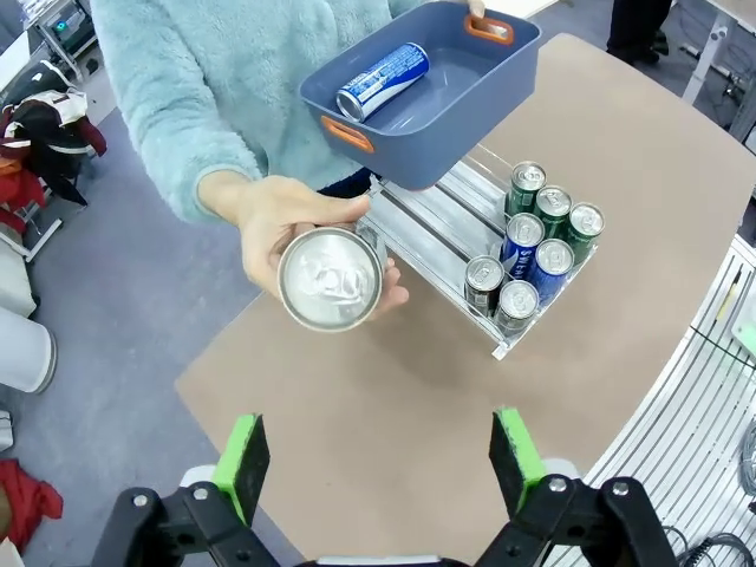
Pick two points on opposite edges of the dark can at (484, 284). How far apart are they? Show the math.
Actual size ≈ 4.5 cm
Endpoints: (465, 279), (498, 289)
Size in pixels = √((498 - 465)² + (289 - 279)²) = 34 px
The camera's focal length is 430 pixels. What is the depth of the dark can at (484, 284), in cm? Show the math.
Depth = focal length · actual size / size in pixels = 430 · 4.5 / 34 = 56.9 cm
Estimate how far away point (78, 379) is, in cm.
173.4
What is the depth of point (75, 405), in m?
1.682
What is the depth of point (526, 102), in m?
0.791
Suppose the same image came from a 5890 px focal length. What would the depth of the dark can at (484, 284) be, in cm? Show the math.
Depth = focal length · actual size / size in pixels = 5890 · 4.5 / 34 = 779.6 cm
